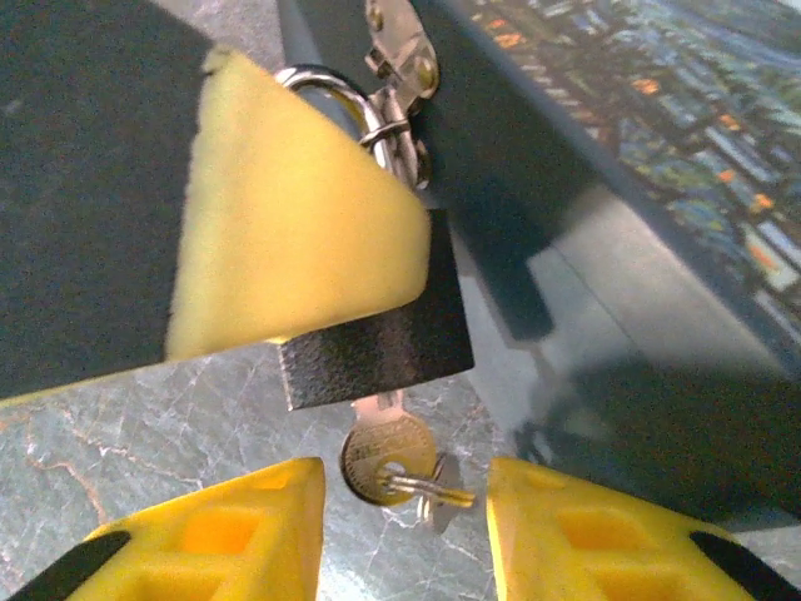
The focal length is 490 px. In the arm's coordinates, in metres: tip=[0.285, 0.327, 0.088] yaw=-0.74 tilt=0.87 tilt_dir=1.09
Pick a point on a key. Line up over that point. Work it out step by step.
Key: at (386, 457)
Where the gripper would land: (407, 480)
Gap right in the image ≈ -0.002 m
Gap up in the image ≈ 0.004 m
Image right, in the arm's axes = (cos(yaw), sin(yaw)) = (cos(-0.74), sin(-0.74)) = (0.738, -0.674)
Image up, in the arm's axes = (-sin(yaw), cos(yaw)) = (0.674, 0.738)
Move = gap right × image right + gap up × image up = -0.002 × (0.738, -0.674) + 0.004 × (0.674, 0.738) = (0.001, 0.004) m
New position = tip + move = (0.285, 0.327) + (0.001, 0.004) = (0.286, 0.331) m
Distance to move = √(0.001² + 0.004²) = 0.004 m
Lined up before the move (within 0.02 m)? 0.004 < 0.02, so yes
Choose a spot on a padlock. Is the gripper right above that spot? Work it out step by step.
Padlock: at (376, 344)
Where the gripper would land: (407, 480)
Gap right in the image ≈ 0.002 m
Gap up in the image ≈ 0.020 m
Image right, in the arm's axes = (cos(yaw), sin(yaw)) = (cos(-0.74), sin(-0.74)) = (0.738, -0.674)
Image up, in the arm's axes = (-sin(yaw), cos(yaw)) = (0.674, 0.738)
Move = gap right × image right + gap up × image up = 0.002 × (0.738, -0.674) + 0.020 × (0.674, 0.738) = (0.015, 0.013) m
New position = tip + move = (0.285, 0.327) + (0.015, 0.013) = (0.300, 0.340) m
Distance to move = √(0.015² + 0.013²) = 0.01985 m
Lined up (within 0.02 m)? 0.01985 < 0.02, so yes
